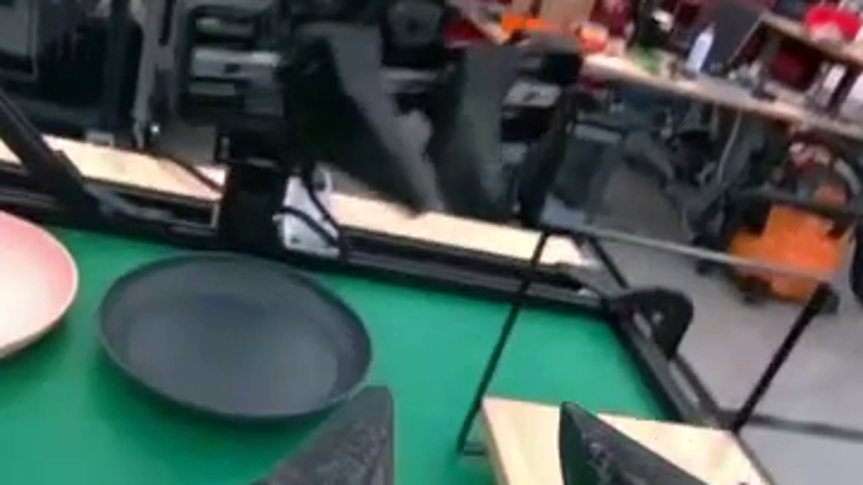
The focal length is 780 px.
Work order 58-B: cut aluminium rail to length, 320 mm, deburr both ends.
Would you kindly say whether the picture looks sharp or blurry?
Rather blurry.
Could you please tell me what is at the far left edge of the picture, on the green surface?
It is a pinkish plate or shallow dish, only partly in view.
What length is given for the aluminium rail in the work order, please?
320 mm
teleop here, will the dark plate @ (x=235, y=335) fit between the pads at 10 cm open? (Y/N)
N.
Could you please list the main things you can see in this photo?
There are two round dishes on a green surface, a black wire frame with a light wooden board, dark gripper fingers, black equipment, and a cluttered workshop background with an orange object on the floor.
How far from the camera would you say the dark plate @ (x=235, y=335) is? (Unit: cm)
About 56.2 cm.
